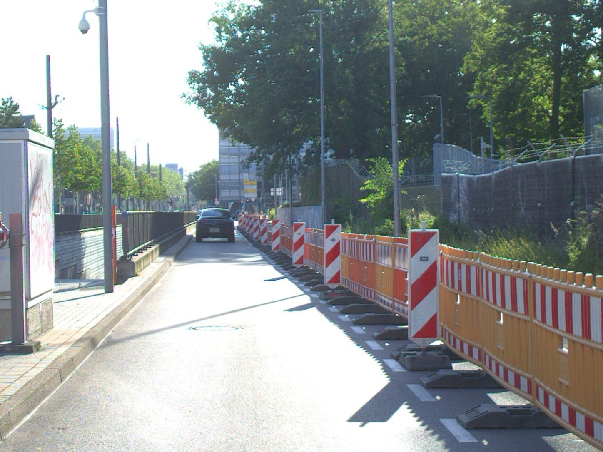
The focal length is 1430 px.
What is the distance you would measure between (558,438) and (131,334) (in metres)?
8.37

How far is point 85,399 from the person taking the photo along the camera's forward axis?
11448 millimetres

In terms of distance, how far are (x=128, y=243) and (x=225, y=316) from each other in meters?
8.29

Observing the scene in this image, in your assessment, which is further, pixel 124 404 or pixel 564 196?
pixel 564 196

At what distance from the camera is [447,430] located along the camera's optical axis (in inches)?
393

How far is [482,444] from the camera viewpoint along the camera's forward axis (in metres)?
9.43

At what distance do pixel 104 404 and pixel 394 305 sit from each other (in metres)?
9.17

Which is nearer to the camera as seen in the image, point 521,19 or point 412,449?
point 412,449

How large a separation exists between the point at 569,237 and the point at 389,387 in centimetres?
1149

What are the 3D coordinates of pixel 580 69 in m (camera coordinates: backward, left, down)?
(-70.51, -13.74, -7.68)

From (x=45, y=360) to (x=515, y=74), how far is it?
192 ft

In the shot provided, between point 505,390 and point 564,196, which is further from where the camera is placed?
point 564,196

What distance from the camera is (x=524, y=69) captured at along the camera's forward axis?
2698 inches

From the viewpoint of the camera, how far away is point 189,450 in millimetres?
9124

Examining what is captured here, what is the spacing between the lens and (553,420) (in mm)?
9651

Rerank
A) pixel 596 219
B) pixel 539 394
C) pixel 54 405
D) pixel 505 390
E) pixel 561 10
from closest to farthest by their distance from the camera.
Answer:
1. pixel 539 394
2. pixel 54 405
3. pixel 505 390
4. pixel 596 219
5. pixel 561 10

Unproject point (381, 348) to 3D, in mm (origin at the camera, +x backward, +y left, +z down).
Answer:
(-15723, -883, 1341)

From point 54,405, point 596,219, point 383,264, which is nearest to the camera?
point 54,405

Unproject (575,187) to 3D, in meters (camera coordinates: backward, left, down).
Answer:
(-27.12, -5.19, -0.73)

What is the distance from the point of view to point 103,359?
1448cm

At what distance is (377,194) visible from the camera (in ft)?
202

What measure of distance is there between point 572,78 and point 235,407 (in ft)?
206

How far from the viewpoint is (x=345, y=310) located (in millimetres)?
21740
